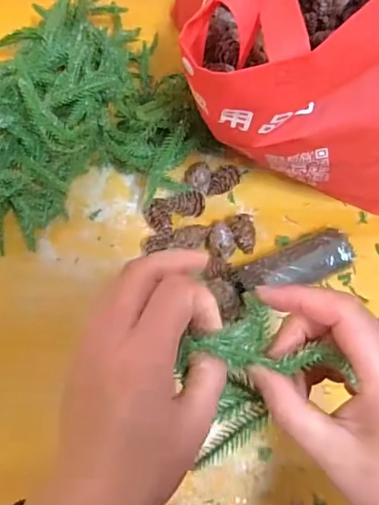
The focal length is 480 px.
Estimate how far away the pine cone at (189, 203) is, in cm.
43.5
